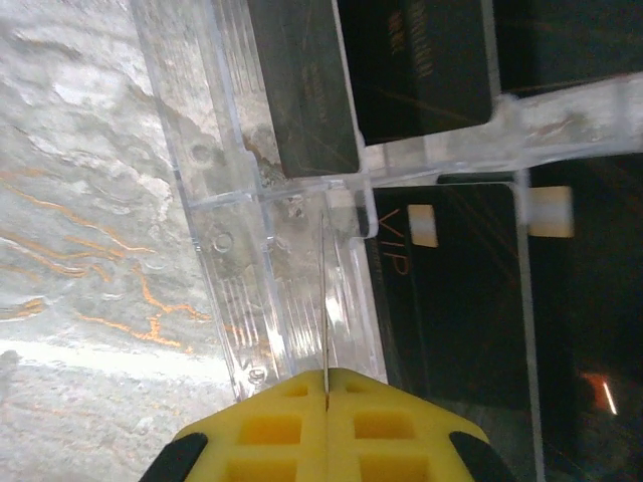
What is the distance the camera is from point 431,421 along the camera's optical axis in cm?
6.7

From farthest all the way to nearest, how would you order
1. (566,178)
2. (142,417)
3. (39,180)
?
1. (142,417)
2. (39,180)
3. (566,178)

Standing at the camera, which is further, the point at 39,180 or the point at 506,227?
the point at 39,180

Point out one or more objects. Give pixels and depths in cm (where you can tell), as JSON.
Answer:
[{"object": "VIP card", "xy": [452, 291], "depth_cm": 9.6}, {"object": "thin card", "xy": [324, 302]}, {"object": "clear tray", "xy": [216, 242]}, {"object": "marble table", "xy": [81, 201], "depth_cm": 15.1}]

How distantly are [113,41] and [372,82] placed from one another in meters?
0.107

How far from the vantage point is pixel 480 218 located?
0.085m

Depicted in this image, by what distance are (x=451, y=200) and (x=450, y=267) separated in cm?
1.7

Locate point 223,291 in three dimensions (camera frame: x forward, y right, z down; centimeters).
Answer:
(16.6, -4.2, 2.1)

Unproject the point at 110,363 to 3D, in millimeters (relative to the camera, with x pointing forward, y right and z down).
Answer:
(164, -90, 51)

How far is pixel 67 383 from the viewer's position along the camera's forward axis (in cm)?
16.2

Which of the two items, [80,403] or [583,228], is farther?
[80,403]

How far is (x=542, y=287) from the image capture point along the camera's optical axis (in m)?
0.084

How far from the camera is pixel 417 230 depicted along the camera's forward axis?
0.320 ft

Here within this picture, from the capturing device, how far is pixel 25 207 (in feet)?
0.484

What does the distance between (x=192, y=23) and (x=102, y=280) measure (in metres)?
0.106

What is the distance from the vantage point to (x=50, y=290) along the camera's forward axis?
154 millimetres

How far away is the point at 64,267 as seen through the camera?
0.505 ft

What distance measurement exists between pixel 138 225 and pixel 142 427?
0.294 ft
